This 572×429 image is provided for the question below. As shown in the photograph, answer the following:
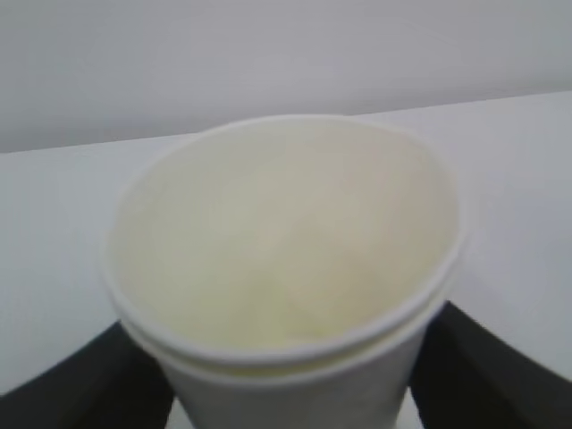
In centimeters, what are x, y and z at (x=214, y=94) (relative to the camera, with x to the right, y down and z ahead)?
(-5.1, -7.5, 31.4)

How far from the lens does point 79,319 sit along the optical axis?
16.2cm

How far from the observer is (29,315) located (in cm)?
16.4

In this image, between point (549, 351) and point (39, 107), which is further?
point (39, 107)

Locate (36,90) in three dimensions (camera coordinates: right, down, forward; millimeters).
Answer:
(-164, -72, 292)

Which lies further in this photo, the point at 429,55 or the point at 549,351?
the point at 429,55

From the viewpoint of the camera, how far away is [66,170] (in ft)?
0.83

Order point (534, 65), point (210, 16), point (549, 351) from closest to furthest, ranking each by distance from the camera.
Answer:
1. point (549, 351)
2. point (210, 16)
3. point (534, 65)

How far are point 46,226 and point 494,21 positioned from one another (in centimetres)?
32.6

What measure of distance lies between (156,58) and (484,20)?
0.776 ft

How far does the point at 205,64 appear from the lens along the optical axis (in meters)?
0.30

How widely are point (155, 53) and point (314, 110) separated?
0.392 ft

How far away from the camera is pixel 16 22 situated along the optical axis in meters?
0.27

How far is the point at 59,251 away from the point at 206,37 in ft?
0.56

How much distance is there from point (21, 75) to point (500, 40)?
1.109 feet

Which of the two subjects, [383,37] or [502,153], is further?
[383,37]

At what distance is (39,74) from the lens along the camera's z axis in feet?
0.94

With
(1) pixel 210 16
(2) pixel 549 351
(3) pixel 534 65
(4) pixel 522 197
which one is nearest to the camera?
(2) pixel 549 351

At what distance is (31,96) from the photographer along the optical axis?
294 millimetres

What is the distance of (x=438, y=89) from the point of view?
1.138ft

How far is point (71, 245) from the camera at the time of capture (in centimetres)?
19.7

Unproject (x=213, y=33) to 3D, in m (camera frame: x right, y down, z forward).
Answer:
(-0.048, -0.110, 0.292)

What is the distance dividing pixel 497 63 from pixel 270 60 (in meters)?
0.18
